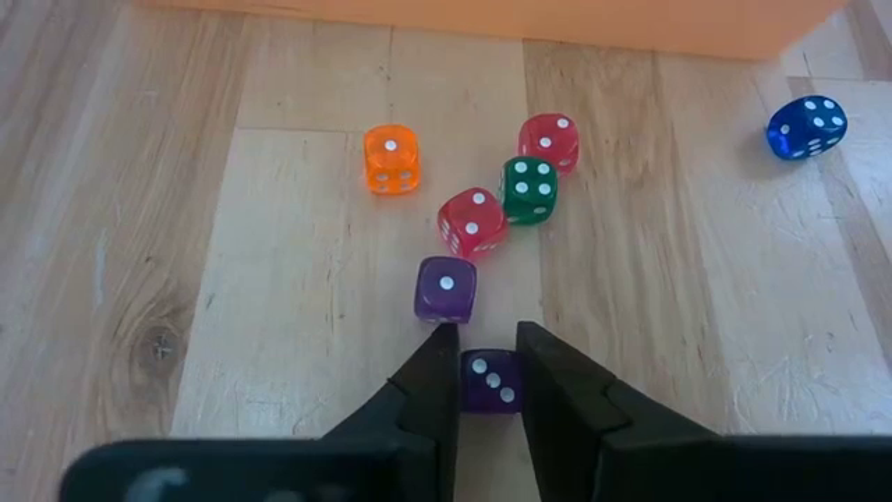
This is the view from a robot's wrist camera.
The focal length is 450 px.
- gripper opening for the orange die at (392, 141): 0.5 in
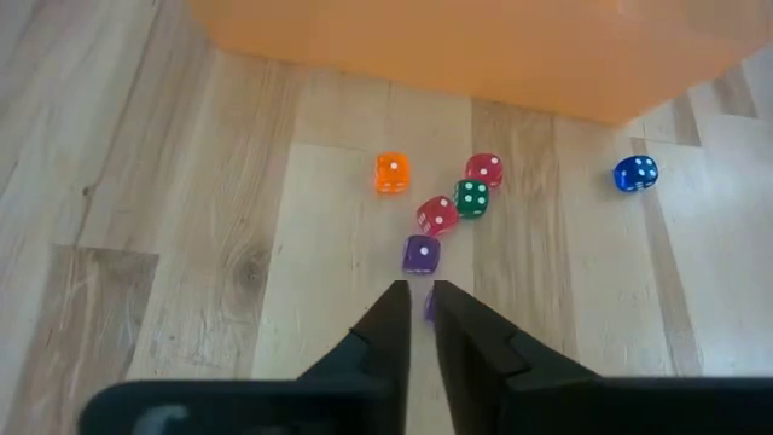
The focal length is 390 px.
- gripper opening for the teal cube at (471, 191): 0.6 in
